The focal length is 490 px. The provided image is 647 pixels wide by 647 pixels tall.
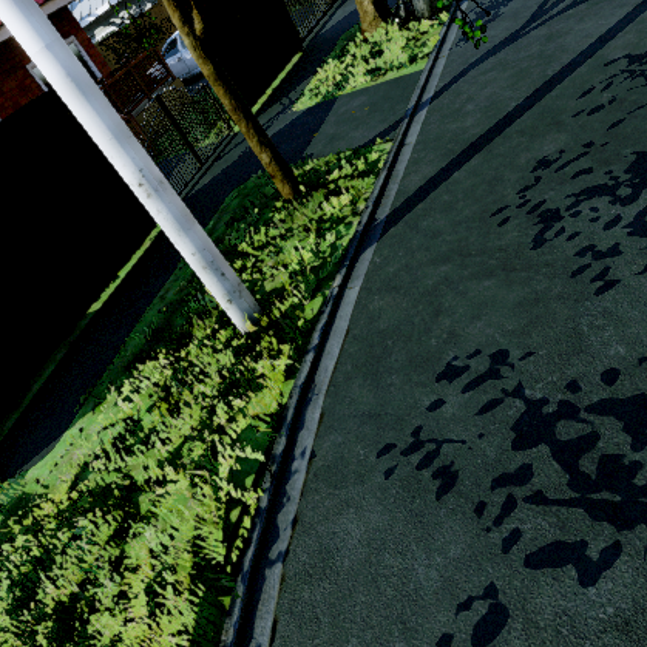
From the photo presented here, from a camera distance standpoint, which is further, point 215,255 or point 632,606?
point 215,255

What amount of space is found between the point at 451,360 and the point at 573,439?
1.03 metres

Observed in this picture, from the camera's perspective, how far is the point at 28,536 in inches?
169

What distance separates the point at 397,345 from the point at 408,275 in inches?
34.7

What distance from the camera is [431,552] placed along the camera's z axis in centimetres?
275

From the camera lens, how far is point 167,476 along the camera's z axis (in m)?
4.08

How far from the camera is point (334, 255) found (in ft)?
17.4

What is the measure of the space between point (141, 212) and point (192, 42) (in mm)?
3335

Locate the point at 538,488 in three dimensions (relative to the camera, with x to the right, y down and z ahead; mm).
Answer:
(1187, 924, 2747)

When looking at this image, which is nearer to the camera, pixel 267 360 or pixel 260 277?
pixel 267 360

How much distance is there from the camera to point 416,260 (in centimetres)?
477

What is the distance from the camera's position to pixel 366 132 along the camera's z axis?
24.7ft

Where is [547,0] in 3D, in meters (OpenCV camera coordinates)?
(3.42, -4.93, 7.99)

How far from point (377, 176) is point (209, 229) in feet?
8.69

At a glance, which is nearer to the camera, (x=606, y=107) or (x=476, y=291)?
(x=476, y=291)

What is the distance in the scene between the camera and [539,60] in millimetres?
6610

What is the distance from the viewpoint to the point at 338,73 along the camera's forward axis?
10.0m

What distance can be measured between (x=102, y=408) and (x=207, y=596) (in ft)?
9.26

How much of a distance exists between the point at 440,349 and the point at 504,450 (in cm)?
101

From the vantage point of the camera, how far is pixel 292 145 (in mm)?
8396

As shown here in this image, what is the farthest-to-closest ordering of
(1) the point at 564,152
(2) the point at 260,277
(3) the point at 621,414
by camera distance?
(2) the point at 260,277
(1) the point at 564,152
(3) the point at 621,414

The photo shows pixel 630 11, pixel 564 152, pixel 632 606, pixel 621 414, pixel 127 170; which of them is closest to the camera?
pixel 632 606

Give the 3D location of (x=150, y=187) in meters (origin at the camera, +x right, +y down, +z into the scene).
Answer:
(-1.40, -1.09, 4.00)
